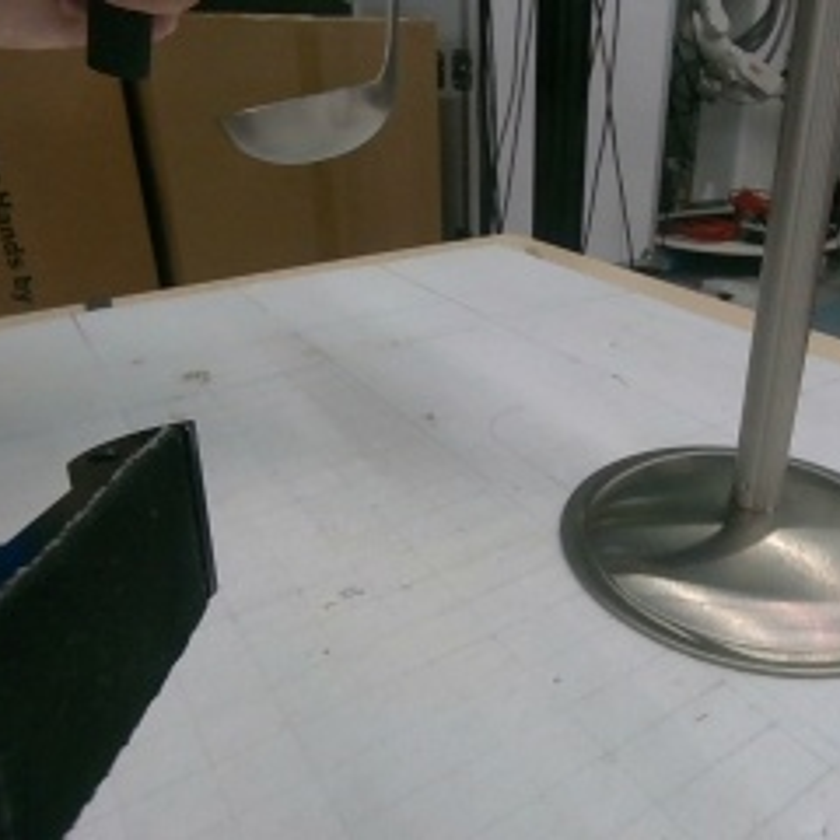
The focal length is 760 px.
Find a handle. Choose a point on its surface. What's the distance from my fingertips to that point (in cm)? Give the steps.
Where the fingertips would meet: at (542, 463), depth ≈ 11.2 cm
Handle: at (120, 36), depth ≈ 29.0 cm
Ahead = object depth - fingertip depth = 29.0 - 11.2 = 17.8 cm
Right of the fingertips ≈ -14.7 cm
Down from the fingertips ≈ -15.3 cm
Straight-line distance = sqrt(ahead^2 + right^2 + down^2) = sqrt(17.8^2 + (-14.7)^2 + (-15.3)^2) = 27.7 cm
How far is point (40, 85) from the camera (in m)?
1.37
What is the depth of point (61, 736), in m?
0.06
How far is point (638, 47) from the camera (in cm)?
206.9
